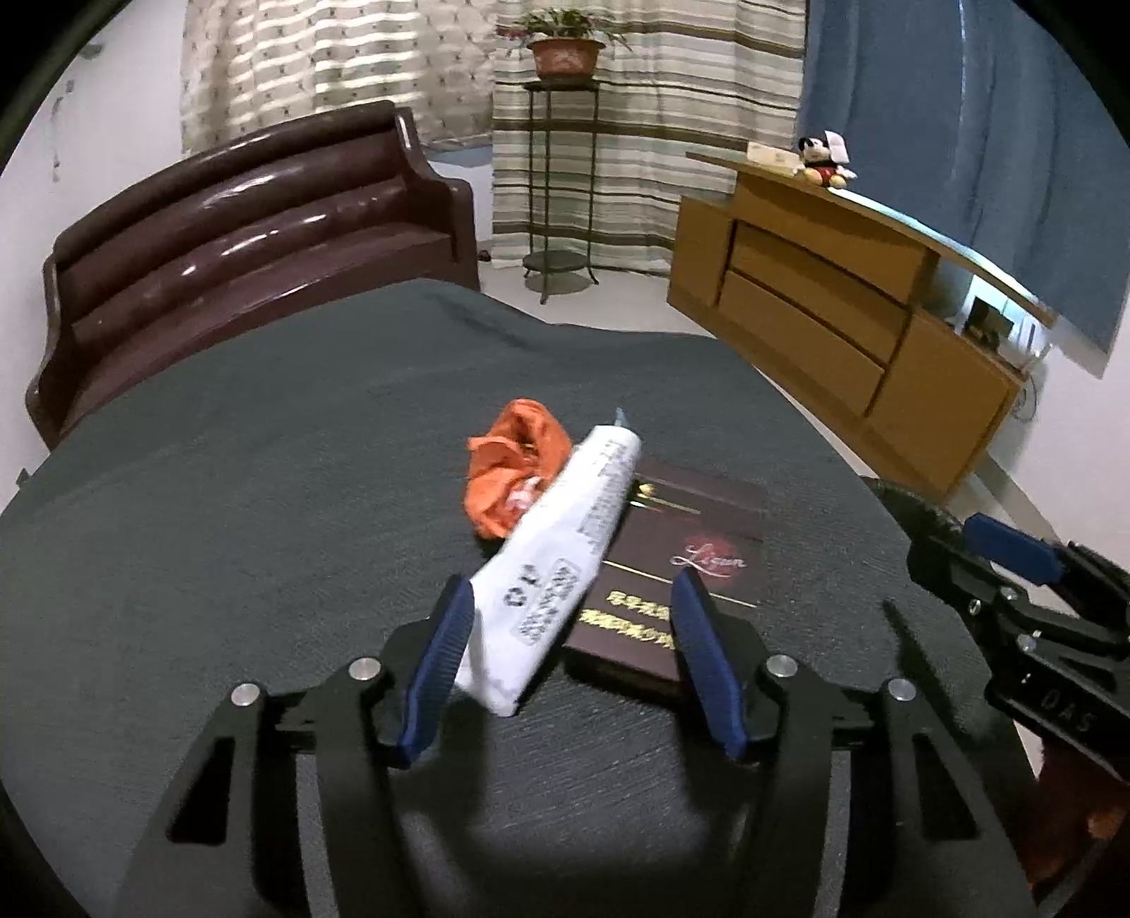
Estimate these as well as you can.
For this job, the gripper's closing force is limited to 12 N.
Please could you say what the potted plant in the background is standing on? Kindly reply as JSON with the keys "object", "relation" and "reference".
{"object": "potted plant", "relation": "on", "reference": "tall dark metal stand"}
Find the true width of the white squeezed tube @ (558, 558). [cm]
Looks like 2.8 centimeters.
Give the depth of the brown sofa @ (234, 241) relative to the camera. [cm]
About 108.1 centimeters.
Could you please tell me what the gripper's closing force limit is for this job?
The gripper's closing force is limited to 12 N.
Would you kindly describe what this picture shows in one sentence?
A gripper with blue-padded fingers faces a white tube, a dark box and a crumpled orange item in a room with a sofa, a potted plant and a wooden cabinet.
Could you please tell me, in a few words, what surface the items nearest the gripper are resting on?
A dark grey cloth-covered surface
